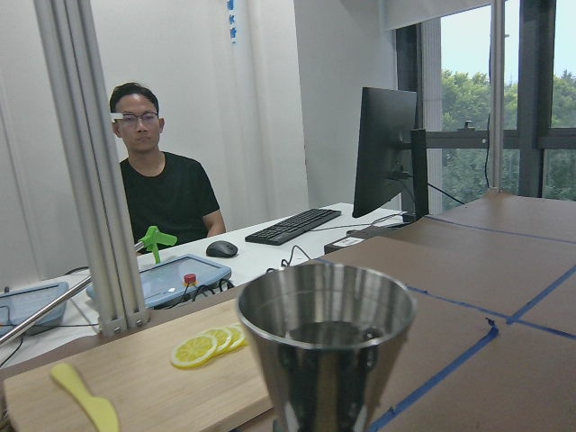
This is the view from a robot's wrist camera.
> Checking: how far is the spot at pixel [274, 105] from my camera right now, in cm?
roughly 258.3 cm
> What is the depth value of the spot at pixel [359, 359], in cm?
roughly 18.3 cm
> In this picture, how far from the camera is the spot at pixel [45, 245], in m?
roughly 2.266 m
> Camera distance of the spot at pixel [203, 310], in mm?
roughly 635 mm
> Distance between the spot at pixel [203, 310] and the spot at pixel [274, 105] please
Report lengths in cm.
roughly 212.1 cm
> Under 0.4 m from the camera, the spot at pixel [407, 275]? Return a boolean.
false
